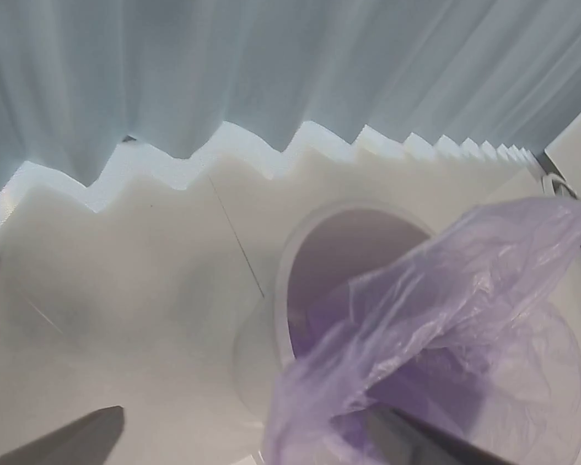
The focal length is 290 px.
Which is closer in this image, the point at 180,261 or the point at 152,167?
the point at 180,261

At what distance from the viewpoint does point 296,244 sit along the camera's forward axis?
0.678 ft

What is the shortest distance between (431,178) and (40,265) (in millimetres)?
968

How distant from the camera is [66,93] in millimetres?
259

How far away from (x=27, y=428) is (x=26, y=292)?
0.19 meters

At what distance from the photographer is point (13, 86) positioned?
25.1 cm

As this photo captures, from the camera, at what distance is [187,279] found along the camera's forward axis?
401mm

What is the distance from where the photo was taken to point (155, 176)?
1.581ft

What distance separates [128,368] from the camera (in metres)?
0.30

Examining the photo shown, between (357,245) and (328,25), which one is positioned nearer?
(357,245)

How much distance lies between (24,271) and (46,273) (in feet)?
0.12

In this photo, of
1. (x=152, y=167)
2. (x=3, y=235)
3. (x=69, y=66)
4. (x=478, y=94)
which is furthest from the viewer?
(x=478, y=94)

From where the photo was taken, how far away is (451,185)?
871 millimetres

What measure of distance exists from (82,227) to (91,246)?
39 mm

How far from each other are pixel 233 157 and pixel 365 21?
38.1 cm

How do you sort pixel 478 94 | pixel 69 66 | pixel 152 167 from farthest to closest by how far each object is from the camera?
pixel 478 94, pixel 152 167, pixel 69 66

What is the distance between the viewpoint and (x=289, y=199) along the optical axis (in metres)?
0.57

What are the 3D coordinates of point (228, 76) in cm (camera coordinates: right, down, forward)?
(-9.5, -26.5, 44.6)

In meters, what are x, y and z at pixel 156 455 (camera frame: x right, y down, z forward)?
(-0.156, 0.274, 0.259)

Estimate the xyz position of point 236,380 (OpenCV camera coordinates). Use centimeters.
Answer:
(-6.8, 20.0, 35.0)

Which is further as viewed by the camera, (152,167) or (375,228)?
(152,167)

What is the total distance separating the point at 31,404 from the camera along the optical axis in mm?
221

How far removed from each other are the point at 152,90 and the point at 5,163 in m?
0.27
